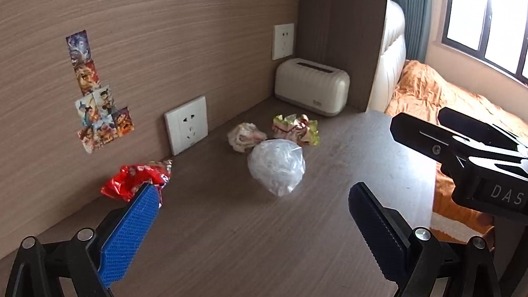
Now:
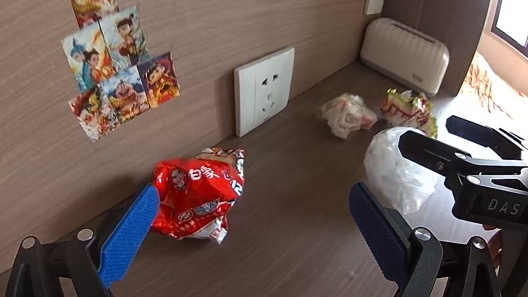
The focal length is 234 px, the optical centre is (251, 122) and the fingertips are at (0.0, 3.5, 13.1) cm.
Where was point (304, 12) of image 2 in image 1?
[213, 70]
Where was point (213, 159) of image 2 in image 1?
[154, 165]
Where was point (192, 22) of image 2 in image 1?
[138, 89]
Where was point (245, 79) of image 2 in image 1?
[171, 119]
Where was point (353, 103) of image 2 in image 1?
[246, 128]
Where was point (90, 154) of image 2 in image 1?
[86, 162]
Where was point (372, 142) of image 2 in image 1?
[252, 151]
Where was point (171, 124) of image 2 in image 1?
[130, 146]
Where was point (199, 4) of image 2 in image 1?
[141, 79]
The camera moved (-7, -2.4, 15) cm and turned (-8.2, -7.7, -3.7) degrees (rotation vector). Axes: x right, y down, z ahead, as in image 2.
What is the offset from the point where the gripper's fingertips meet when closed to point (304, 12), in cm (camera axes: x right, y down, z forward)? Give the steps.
Match in image 1: (213, 70)
Lens distortion: too large to triangulate
Depth by eye ~ 24.5 cm
Right of the camera ~ 6.2 cm
Down from the camera ~ -12.8 cm
Offset = (right, down, depth) - fingertips = (6.2, -12.8, 24.5) - (0.0, 3.5, 13.1) = (6.2, -16.3, 11.4) cm
Would the fingertips close on that exact spot? no
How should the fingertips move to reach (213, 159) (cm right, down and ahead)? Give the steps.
Match in image 1: (154, 165)
Lens distortion: too large to triangulate
Depth by eye ~ 20.5 cm
Right of the camera = (x - centre x) * depth / focal length = (213 - 251) * 20.5 / 234 = -3.3 cm
Down from the camera = (y - centre y) * depth / focal length = (159 - 122) * 20.5 / 234 = 3.2 cm
Offset = (right, down, depth) - fingertips = (-3.3, 3.2, 20.5) - (0.0, 3.5, 13.1) = (-3.3, -0.3, 7.4) cm
Would the fingertips close on that exact spot? no
